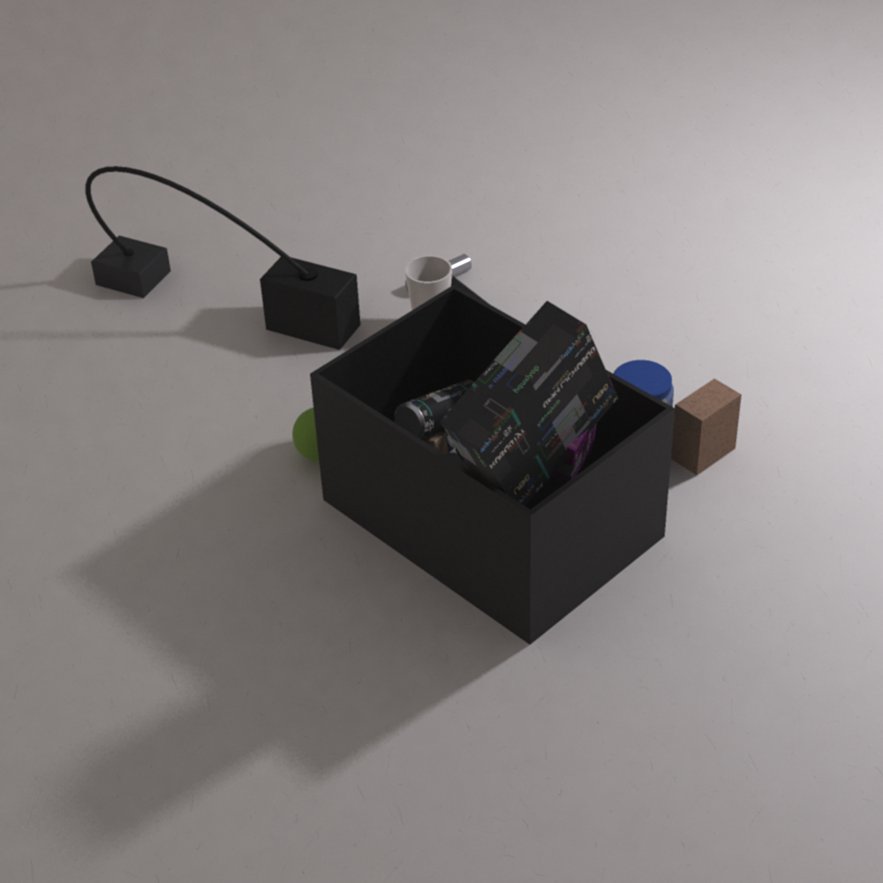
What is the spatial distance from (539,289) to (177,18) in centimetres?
115.8

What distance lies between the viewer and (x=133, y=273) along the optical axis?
2.593 m

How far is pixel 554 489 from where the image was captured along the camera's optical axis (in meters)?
2.260

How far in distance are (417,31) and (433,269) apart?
36.53 inches

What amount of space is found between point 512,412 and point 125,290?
3.162 ft

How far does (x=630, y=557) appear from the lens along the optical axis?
2.145m

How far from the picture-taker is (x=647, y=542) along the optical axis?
216.2 cm

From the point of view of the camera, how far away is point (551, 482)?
2.271 meters

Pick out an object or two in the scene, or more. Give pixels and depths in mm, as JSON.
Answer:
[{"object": "box", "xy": [705, 426], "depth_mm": 2226}]

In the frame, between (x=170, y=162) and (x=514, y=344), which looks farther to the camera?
(x=170, y=162)

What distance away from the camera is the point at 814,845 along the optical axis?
1825mm

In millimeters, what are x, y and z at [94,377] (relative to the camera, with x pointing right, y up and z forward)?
(-515, 95, 2478)

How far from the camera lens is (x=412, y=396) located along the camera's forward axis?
90.14 inches

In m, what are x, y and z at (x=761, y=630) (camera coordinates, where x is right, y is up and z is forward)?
(0.395, -0.232, 2.063)

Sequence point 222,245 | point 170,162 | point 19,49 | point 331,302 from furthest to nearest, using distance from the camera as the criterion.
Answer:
point 19,49 > point 170,162 > point 222,245 > point 331,302

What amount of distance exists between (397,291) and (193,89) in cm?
76.0

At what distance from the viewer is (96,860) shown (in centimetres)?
183.9

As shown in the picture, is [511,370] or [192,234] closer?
[511,370]
